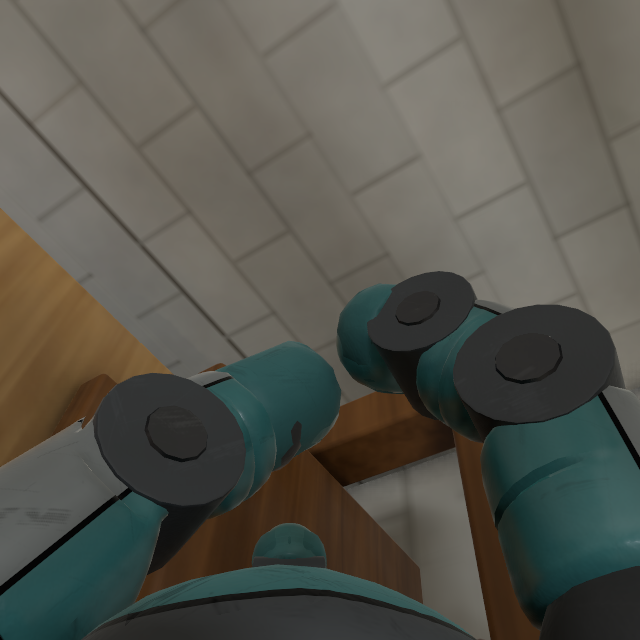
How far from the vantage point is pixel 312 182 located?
54.1cm

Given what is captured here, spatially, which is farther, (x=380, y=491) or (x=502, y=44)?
(x=380, y=491)

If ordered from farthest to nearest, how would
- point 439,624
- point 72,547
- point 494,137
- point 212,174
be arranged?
point 212,174
point 494,137
point 72,547
point 439,624

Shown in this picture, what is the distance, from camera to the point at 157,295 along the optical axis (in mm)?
633

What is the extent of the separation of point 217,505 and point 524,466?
1.69 inches

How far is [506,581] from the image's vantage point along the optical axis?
10.16 inches

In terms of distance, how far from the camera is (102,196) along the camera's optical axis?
563 mm

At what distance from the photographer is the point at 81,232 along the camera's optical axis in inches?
23.20

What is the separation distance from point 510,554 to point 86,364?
44.9cm

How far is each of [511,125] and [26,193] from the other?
48.3 centimetres

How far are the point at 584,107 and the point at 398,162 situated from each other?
16.8cm

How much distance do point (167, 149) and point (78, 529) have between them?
0.519 meters

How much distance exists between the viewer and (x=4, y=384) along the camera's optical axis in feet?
1.269

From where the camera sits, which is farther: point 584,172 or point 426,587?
point 426,587

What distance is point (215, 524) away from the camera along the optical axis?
0.924 ft

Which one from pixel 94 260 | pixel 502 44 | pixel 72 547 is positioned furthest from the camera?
pixel 94 260

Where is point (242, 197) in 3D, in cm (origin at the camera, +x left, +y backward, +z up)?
(7.8, -55.5, 12.4)

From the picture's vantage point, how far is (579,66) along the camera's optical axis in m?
0.466

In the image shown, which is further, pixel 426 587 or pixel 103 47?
pixel 426 587

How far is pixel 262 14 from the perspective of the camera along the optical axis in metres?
0.456

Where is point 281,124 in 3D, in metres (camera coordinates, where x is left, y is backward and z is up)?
(0.036, -0.509, 0.181)

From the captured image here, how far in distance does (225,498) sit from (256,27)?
467 millimetres

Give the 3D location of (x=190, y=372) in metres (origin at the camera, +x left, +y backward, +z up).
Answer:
(0.166, -0.702, -0.067)
